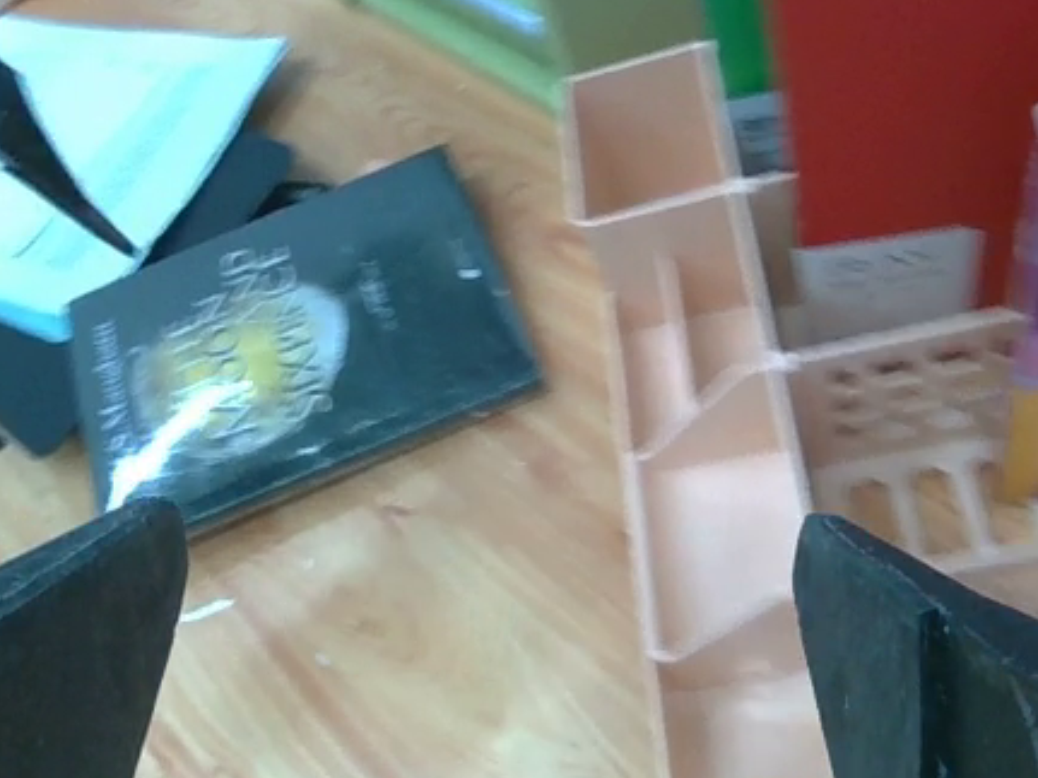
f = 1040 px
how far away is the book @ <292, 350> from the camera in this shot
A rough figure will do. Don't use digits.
fifty centimetres
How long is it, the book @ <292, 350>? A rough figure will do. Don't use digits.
twenty-two centimetres
